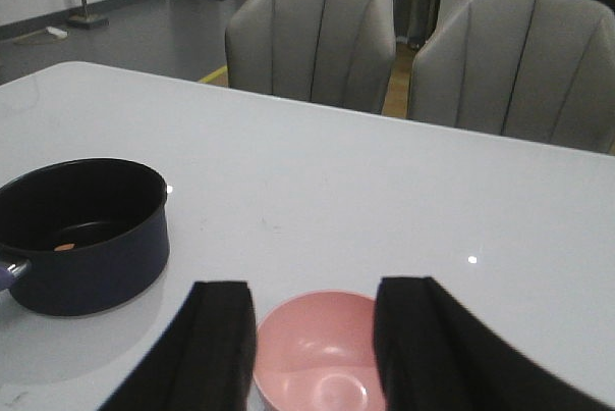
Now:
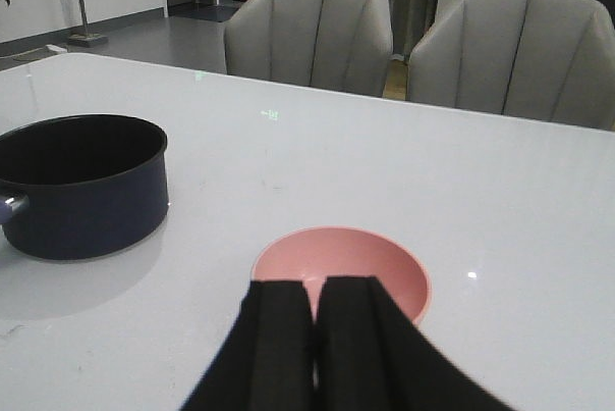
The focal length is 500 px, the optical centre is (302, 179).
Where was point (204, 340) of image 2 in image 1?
hidden
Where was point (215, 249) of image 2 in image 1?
hidden
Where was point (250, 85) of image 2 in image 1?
[251, 99]
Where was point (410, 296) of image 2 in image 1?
hidden
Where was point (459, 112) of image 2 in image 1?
[461, 132]
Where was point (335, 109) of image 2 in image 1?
[336, 129]
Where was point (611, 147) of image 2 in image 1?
[612, 174]
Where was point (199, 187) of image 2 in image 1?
[199, 226]
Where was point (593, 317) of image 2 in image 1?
[585, 380]
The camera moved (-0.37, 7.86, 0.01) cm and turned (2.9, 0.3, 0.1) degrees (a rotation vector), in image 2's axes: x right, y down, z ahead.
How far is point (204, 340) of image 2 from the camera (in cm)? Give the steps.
In image 1: hidden, so can't triangulate
Estimated depth ≈ 39.3 cm
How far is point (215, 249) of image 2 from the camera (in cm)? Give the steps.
In image 1: hidden, so can't triangulate
Estimated depth ≈ 49.6 cm
